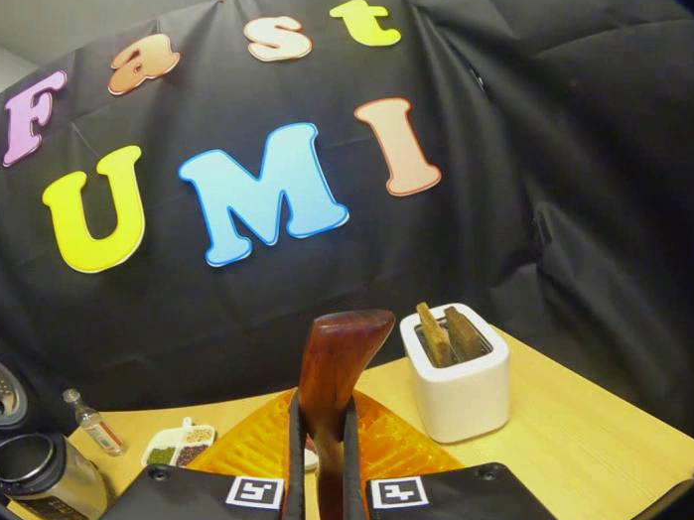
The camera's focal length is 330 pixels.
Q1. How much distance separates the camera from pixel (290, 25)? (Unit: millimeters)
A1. The camera is 744 mm from pixel (290, 25).

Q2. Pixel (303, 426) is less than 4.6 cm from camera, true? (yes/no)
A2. no

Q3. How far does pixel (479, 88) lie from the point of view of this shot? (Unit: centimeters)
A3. The camera is 76.0 cm from pixel (479, 88).

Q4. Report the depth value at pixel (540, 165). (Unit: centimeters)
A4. About 70.7 cm from the camera.

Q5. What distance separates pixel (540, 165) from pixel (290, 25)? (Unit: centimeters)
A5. Approximately 89.2 cm.

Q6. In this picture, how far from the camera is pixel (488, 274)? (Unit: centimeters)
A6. 88.2 cm from the camera.

